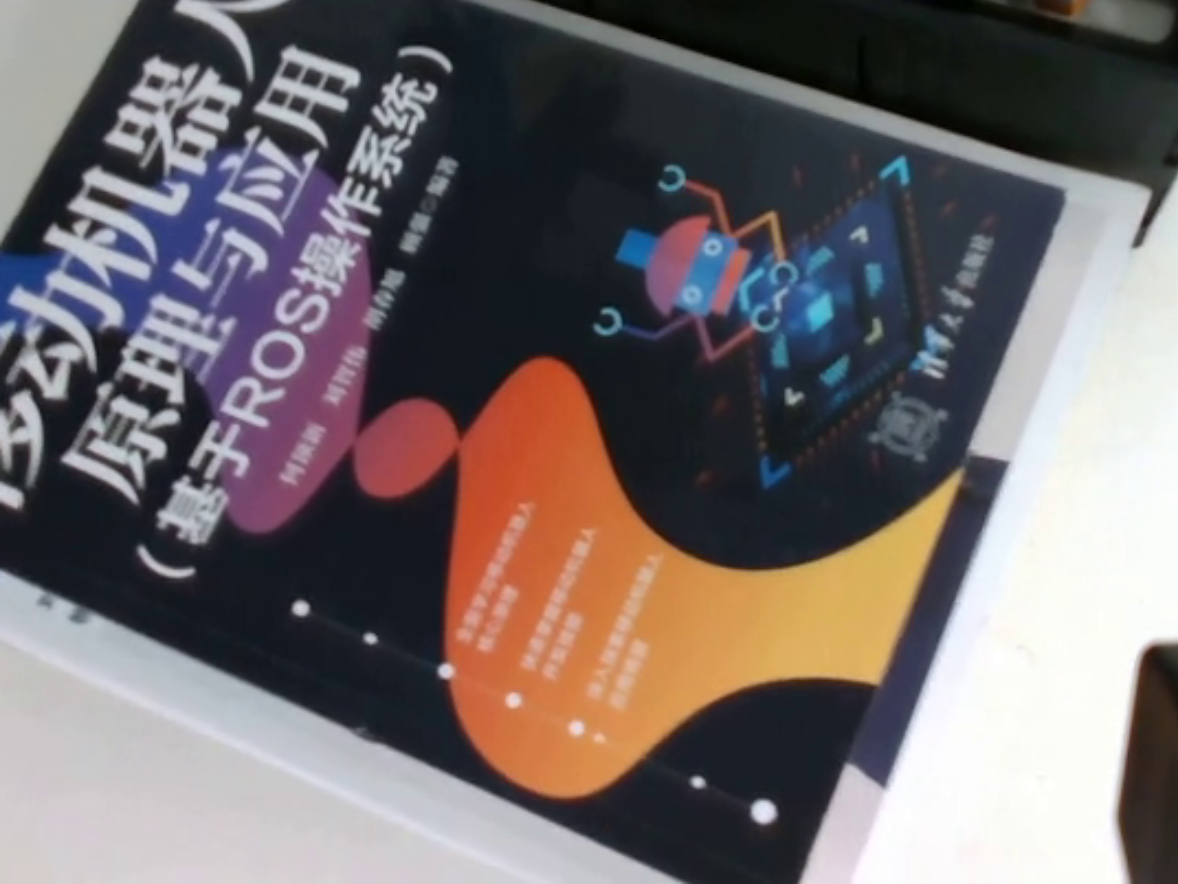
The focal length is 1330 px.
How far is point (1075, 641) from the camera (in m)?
0.36
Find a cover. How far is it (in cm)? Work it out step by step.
Position in the image: (499, 383)
Opposite edges: (381, 743), (603, 48)
Apparent span = √((603 - 381)² + (743 - 48)²) = 730 px
Real span ≈ 17.4 cm
Depth = focal length · real span / apparent span = 1330 · 17.4 / 730 = 31.7 cm
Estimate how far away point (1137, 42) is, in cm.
40.9
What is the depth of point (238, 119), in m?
0.34
